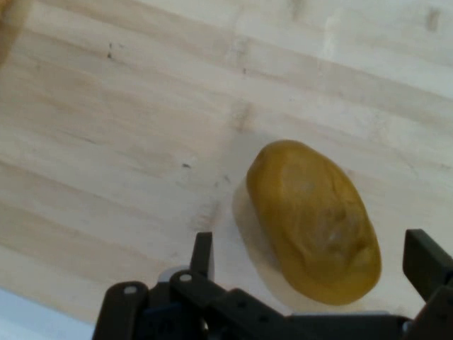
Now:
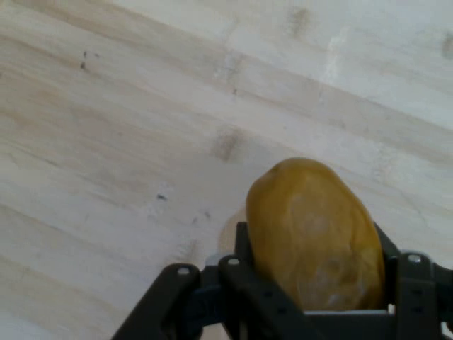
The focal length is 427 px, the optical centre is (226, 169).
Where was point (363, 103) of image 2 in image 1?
[358, 74]
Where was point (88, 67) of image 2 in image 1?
[115, 57]
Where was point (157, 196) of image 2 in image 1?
[182, 165]
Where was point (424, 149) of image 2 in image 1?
[413, 112]
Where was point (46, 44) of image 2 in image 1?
[75, 39]
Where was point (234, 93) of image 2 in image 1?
[244, 73]
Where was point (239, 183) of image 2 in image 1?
[253, 150]
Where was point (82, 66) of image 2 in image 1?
[109, 56]
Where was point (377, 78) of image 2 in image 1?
[370, 52]
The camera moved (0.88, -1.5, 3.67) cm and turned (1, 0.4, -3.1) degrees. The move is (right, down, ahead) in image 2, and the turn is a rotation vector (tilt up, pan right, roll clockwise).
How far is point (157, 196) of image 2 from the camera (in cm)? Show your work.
In image 1: (182, 165)
Lens distortion: small
With the camera's turn undone = (182, 165) rotated by (-1, -0.4, 3.1) degrees = (179, 170)
Disparity in y = 170 - 196 = -26 px
Pixels from centre = 170 - 169 = 1 px
Depth = (focal length · move down - pixels from centre · move ahead) / disparity = (427 · (-1.5) - 1 · 3.67) / (-26) = (-640.5 - 3.67) / (-26) = -644.17 / (-26) = 24.8 cm
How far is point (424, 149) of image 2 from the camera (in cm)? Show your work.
In image 1: (413, 112)
Lens distortion: small
With the camera's turn undone = (413, 112) rotated by (-1, -0.4, 3.1) degrees = (412, 130)
Disparity in y = 130 - 149 = -19 px
Pixels from centre = 130 - 169 = -39 px
Depth = (focal length · move down - pixels from centre · move ahead) / disparity = (427 · (-1.5) - (-39) · 3.67) / (-19) = (-640.5 - (-143.13)) / (-19) = -497.37 / (-19) = 26.2 cm
